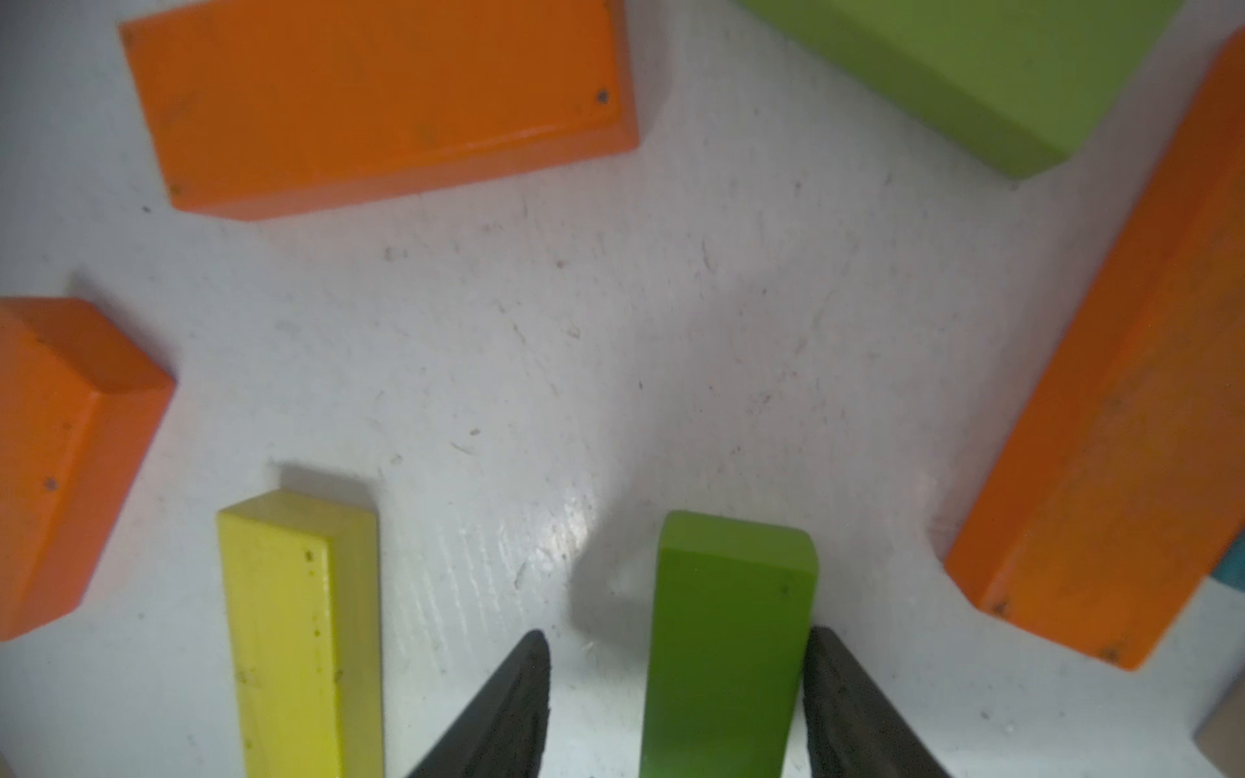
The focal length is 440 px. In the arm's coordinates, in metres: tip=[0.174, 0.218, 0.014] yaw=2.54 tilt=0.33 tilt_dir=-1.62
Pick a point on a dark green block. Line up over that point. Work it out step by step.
Dark green block: at (731, 640)
Going straight down, the gripper lands at: (665, 652)
Offset right in the picture ≈ 0.013 m
Offset up in the picture ≈ 0.010 m
Picture right, in the arm's axes = (cos(yaw), sin(yaw)) = (cos(2.54), sin(2.54)) = (-0.824, 0.566)
Picture up, in the arm's axes = (-sin(yaw), cos(yaw)) = (-0.566, -0.824)
Move = offset right · picture right + offset up · picture up = 0.013 · (-0.824, 0.566) + 0.010 · (-0.566, -0.824) = (-0.016, -0.001) m
New position = tip + move = (0.174, 0.218) + (-0.016, -0.001) = (0.158, 0.217) m
Length of the move = √((-0.016)² + (-0.001)²) = 0.016 m
Lined up before the move (within 0.02 m)? 0.016 < 0.02, so yes
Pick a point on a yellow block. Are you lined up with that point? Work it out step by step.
Yellow block: at (297, 640)
Going straight down, the gripper lands at: (665, 652)
Offset right in the picture ≈ -0.083 m
Offset up in the picture ≈ -0.003 m
Picture right, in the arm's axes = (cos(yaw), sin(yaw)) = (cos(2.54), sin(2.54)) = (-0.824, 0.566)
Picture up, in the arm's axes = (-sin(yaw), cos(yaw)) = (-0.566, -0.824)
Move = offset right · picture right + offset up · picture up = -0.083 · (-0.824, 0.566) + (-0.003) · (-0.566, -0.824) = (0.070, -0.045) m
New position = tip + move = (0.174, 0.218) + (0.070, -0.045) = (0.244, 0.173) m
Length of the move = √(0.070² + (-0.045)²) = 0.083 m
Lined up (within 0.02 m)? 0.083 ≥ 0.02, so no
